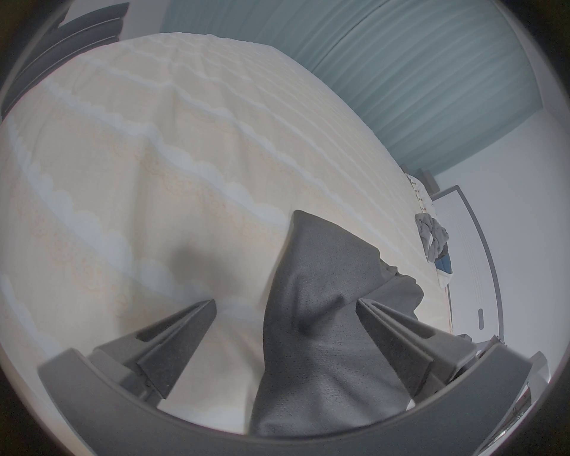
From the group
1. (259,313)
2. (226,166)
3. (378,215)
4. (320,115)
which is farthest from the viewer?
(320,115)

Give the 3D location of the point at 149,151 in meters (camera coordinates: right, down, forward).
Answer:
(-0.093, -0.053, 0.079)

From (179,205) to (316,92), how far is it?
1.979 ft

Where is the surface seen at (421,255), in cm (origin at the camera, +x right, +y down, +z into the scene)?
(49.0, 9.5, 43.5)

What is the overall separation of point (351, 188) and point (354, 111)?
134.6 centimetres

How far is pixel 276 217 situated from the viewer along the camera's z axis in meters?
0.13

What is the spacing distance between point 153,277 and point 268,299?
7.0 cm

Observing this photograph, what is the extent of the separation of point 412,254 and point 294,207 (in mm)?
428

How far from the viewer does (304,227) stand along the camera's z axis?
0.442 feet

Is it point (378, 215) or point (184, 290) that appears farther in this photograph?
point (378, 215)

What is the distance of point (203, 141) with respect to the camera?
4.21 inches

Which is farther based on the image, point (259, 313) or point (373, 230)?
point (373, 230)

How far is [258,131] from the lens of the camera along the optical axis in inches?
5.95

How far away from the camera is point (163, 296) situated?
0.06 metres

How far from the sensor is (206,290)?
76mm

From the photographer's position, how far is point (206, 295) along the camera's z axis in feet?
0.25

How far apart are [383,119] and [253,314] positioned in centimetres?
164.7

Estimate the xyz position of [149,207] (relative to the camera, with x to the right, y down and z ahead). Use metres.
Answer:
(-0.077, -0.012, 0.071)

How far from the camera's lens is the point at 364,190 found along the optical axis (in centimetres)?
27.1

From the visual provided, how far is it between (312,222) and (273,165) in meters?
0.07

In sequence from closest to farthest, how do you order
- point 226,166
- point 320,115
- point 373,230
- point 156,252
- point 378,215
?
1. point 156,252
2. point 226,166
3. point 373,230
4. point 378,215
5. point 320,115

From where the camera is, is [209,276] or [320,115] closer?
[209,276]

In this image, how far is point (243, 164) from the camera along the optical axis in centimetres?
12.3
